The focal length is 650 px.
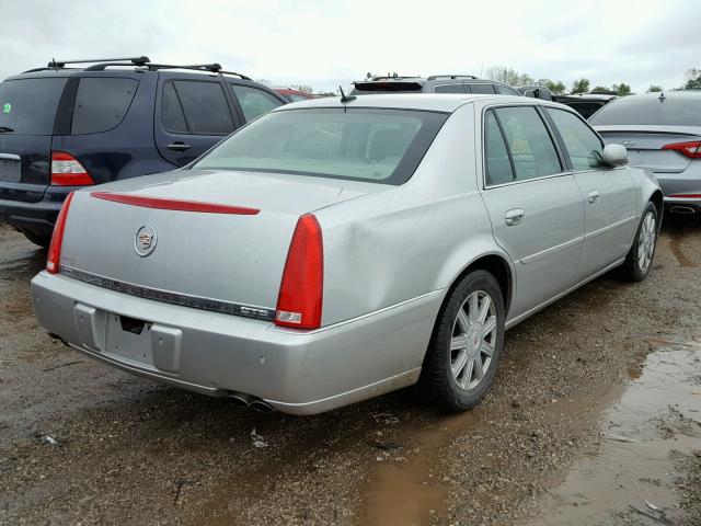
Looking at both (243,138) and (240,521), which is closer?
(240,521)

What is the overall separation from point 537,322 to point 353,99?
6.84 feet

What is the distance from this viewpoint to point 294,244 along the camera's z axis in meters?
2.30

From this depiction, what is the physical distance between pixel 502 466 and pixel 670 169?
5.28 meters

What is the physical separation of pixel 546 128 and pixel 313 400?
258cm

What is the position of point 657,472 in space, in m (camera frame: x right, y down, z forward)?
(1.27, 0.86, 2.68)

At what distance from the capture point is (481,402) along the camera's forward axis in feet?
10.8

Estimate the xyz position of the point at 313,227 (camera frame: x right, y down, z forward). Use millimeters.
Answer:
(-131, -127, 2320)

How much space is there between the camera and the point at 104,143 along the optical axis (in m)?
5.08

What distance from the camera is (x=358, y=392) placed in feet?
8.33

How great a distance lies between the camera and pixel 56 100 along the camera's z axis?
16.9 feet

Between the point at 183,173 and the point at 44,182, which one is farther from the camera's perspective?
the point at 44,182

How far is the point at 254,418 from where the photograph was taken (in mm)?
3152

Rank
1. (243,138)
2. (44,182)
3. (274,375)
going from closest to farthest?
(274,375)
(243,138)
(44,182)

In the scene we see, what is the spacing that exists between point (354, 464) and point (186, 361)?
0.84m

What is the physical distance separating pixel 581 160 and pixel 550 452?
2.28 metres

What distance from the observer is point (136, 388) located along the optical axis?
345cm

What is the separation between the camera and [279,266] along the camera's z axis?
2.30 metres

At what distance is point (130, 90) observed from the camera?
17.8ft

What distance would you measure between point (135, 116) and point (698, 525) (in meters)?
4.76

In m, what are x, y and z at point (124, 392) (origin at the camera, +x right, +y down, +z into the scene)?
(-1.18, 0.68, 3.39)

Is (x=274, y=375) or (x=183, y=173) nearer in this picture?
(x=274, y=375)

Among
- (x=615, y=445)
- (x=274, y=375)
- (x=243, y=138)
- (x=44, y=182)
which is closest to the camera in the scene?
(x=274, y=375)
